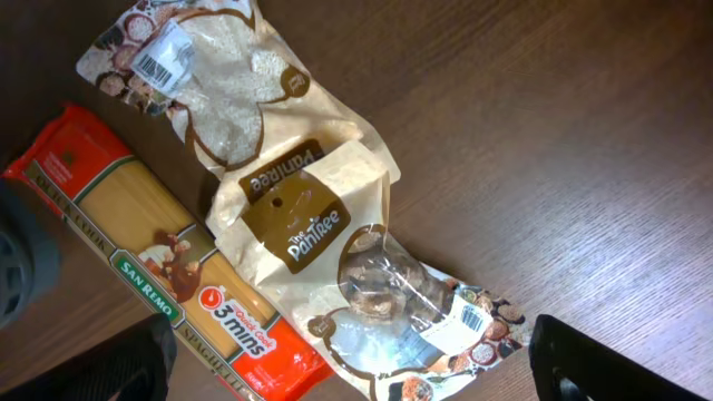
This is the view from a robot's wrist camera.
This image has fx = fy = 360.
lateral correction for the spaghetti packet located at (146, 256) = left
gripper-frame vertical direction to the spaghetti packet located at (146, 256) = down
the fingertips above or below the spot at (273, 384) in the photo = above
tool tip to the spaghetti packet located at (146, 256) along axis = 17.4 centimetres
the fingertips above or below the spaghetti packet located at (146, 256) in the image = below
